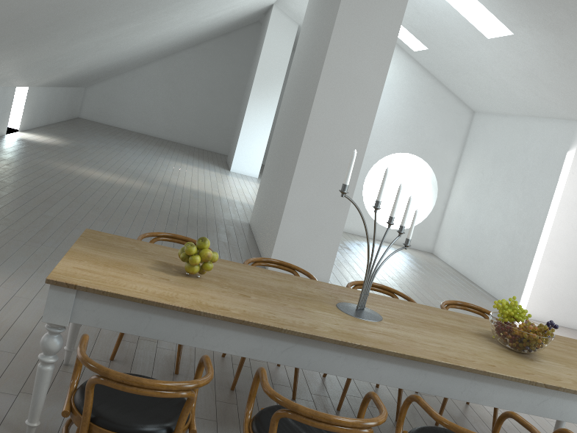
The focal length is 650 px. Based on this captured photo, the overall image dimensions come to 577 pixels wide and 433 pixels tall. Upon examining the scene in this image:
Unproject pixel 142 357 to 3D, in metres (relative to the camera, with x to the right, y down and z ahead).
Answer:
(-0.94, 0.90, 4.24)

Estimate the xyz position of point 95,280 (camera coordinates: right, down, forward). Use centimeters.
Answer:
(-87, 29, 297)

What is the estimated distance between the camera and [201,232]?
8.29 meters

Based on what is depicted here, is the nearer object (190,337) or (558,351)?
(190,337)

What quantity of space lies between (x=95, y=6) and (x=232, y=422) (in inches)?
200

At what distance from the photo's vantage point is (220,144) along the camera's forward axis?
1980cm

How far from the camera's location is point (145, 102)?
19281 mm

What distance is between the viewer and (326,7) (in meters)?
7.55

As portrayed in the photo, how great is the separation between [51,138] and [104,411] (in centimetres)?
1160

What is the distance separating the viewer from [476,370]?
319 centimetres

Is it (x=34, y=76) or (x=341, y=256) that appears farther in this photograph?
(x=34, y=76)

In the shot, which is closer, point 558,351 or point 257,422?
point 257,422

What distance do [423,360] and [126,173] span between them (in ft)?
29.4

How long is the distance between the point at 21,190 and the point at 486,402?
6.38 metres

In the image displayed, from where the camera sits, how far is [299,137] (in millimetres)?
7247

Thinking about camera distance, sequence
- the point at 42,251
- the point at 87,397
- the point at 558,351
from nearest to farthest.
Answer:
the point at 87,397 → the point at 558,351 → the point at 42,251

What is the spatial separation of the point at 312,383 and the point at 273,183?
4.10m

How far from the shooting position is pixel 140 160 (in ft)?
44.1

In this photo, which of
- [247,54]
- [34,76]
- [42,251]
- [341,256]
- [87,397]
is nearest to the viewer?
[87,397]

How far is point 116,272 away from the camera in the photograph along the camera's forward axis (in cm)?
316

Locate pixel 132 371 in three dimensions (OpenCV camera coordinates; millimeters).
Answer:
(-943, 936, 4009)

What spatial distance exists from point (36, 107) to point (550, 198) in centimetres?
1041

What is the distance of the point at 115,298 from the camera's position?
292 cm
